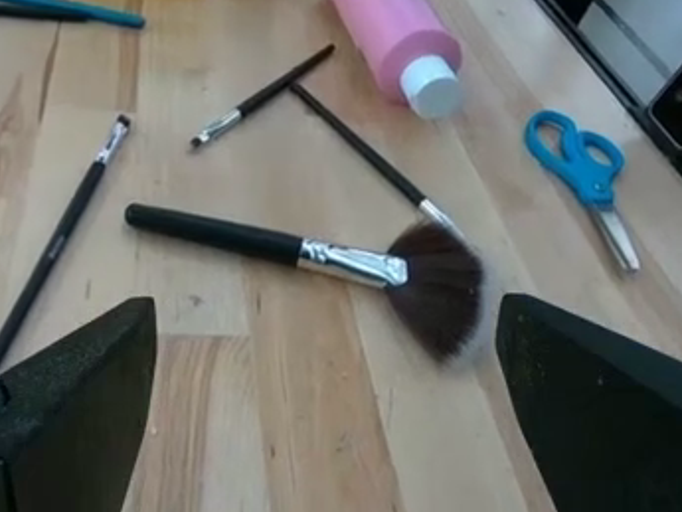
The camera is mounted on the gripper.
> To keep clear of the pink paint bottle @ 412,52, which way should the gripper head, left or right, from the camera's view?
left
> Which edge of the pink paint bottle @ 412,52, left or right as the camera sees it, should a person grab to hold it at the end nearest the gripper?
left
